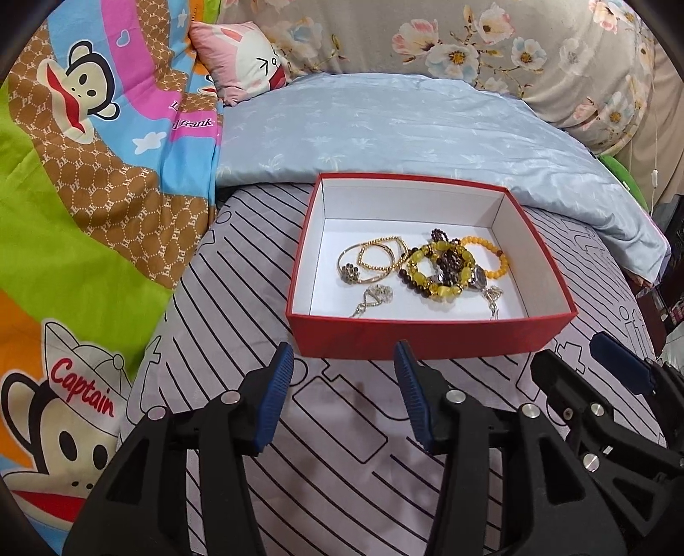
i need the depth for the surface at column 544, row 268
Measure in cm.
19.8 centimetres
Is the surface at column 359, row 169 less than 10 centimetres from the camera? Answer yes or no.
no
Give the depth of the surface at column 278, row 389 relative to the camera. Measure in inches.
3.6 inches
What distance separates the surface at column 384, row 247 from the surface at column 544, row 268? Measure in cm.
17.1 centimetres
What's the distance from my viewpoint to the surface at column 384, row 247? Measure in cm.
28.1 centimetres
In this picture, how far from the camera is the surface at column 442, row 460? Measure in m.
0.150 metres
